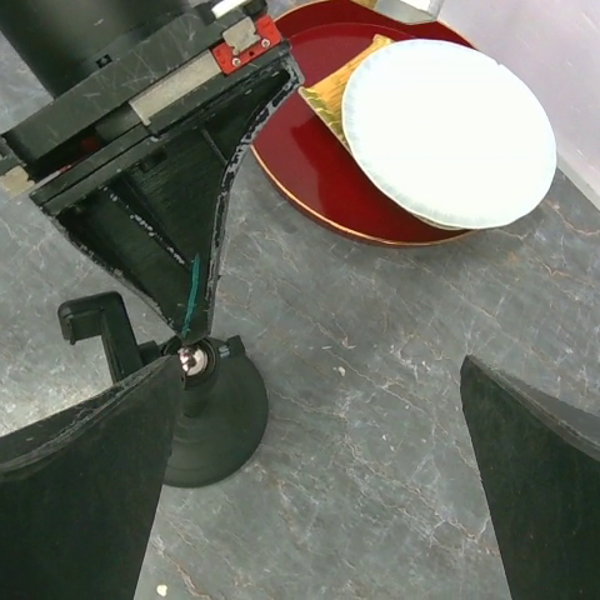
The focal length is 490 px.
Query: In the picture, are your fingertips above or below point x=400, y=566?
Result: Above
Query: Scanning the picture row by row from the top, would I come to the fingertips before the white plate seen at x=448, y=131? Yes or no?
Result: No
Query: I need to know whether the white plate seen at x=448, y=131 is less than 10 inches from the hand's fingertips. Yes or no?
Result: No
